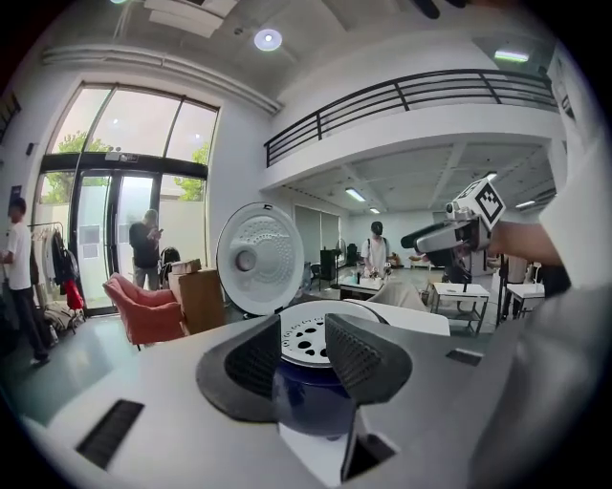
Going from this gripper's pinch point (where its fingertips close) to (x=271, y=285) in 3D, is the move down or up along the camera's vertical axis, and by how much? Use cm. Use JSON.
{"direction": "down", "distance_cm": 5.0}

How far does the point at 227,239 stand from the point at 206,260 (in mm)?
2977

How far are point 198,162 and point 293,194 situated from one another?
2.593m

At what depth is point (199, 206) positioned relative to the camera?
8.260 feet

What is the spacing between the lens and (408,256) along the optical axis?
5281mm

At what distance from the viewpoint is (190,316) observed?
130.0 cm

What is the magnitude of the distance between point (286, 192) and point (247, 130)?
6.356 ft

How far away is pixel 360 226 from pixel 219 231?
578.3 centimetres

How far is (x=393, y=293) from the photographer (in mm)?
1056

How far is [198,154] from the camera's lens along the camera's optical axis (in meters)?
2.364

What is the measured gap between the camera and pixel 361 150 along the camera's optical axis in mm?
1740

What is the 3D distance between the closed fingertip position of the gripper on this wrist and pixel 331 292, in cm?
390.2

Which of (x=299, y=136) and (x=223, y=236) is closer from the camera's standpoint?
(x=223, y=236)

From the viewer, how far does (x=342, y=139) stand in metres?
1.885

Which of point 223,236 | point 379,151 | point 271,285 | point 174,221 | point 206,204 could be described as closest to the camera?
point 223,236

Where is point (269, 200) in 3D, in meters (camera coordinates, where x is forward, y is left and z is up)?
(3.502, 0.818, 1.128)

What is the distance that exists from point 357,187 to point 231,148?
337.7 centimetres

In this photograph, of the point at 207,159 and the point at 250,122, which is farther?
the point at 250,122

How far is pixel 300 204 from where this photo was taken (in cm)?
443.9

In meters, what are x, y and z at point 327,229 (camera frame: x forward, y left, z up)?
(5.759, -1.047, 0.609)

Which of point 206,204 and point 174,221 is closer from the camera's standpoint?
point 174,221

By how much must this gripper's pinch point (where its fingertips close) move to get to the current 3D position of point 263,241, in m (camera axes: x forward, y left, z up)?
(0.239, 0.102, 0.062)

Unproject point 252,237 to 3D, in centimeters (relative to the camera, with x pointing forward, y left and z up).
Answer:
(32.4, 11.3, 1.7)

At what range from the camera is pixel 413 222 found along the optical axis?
5.079m

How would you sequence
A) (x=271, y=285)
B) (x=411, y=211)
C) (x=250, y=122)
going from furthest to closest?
(x=411, y=211) → (x=250, y=122) → (x=271, y=285)

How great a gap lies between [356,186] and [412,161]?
168.4 cm

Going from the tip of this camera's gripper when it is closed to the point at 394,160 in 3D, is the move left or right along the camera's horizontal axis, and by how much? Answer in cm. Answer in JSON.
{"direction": "right", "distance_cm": 179.3}
